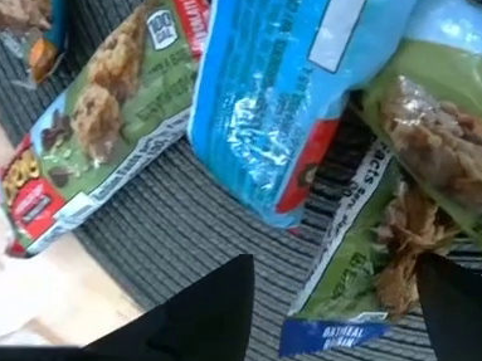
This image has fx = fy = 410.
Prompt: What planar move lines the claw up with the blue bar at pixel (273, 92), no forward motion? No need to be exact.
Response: left by 16 millimeters and up by 48 millimeters

